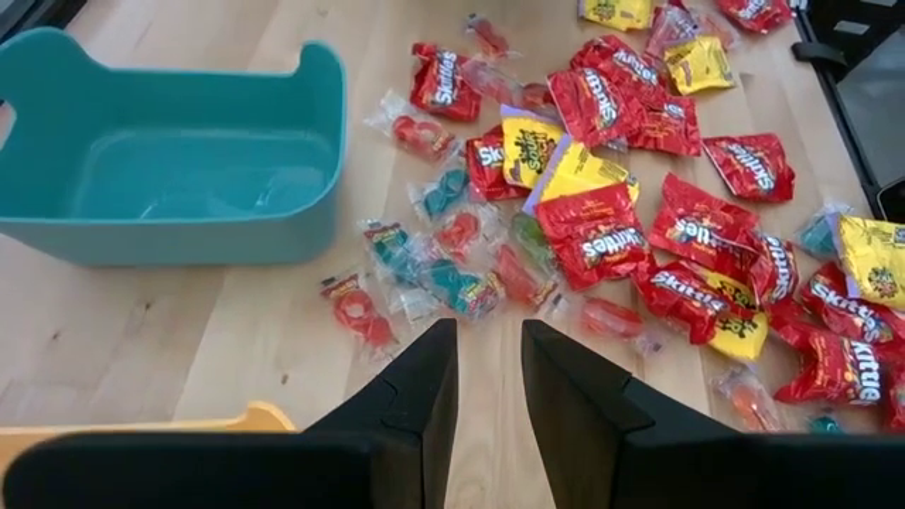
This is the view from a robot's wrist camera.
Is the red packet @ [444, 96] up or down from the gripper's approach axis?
up
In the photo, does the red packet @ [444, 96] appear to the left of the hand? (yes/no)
yes
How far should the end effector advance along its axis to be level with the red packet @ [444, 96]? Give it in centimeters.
about 32.1 centimeters
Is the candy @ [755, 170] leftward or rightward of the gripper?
right
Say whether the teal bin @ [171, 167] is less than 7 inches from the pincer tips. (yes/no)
no
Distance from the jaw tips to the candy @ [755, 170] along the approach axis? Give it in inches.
about 11.7 inches
